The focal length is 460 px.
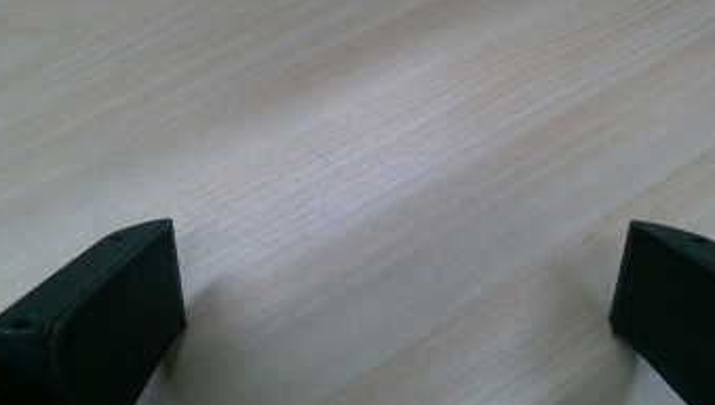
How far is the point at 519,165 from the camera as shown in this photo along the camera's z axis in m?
0.117

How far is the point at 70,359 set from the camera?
0.183 ft

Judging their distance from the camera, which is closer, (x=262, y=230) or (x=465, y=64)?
(x=262, y=230)

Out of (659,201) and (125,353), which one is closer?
(125,353)

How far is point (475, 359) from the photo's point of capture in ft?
0.311

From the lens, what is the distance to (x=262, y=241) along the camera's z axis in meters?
0.107

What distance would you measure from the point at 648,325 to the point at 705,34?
0.106 meters

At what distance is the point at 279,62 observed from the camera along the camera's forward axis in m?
0.132

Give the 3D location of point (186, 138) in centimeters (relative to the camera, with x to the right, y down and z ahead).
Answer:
(-4.5, -1.7, 12.1)

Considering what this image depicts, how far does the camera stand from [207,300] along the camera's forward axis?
0.330 feet

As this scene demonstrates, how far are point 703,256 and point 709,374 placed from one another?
0.018 meters

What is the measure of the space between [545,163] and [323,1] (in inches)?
3.28

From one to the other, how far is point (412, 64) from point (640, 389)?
97mm

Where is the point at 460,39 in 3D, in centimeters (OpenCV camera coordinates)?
(3.1, -4.8, 13.7)

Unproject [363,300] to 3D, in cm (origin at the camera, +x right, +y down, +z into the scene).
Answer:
(0.1, 2.2, 10.1)

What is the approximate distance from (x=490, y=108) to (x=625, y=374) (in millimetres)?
71

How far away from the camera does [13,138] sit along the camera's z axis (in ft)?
0.395

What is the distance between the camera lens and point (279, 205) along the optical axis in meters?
0.112

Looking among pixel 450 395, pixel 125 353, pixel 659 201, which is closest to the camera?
pixel 125 353

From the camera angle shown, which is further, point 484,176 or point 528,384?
point 484,176

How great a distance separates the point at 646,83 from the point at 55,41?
172 mm

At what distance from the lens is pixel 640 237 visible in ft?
0.263

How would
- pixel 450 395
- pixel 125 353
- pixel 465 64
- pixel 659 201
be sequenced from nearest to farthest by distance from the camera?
1. pixel 125 353
2. pixel 450 395
3. pixel 659 201
4. pixel 465 64
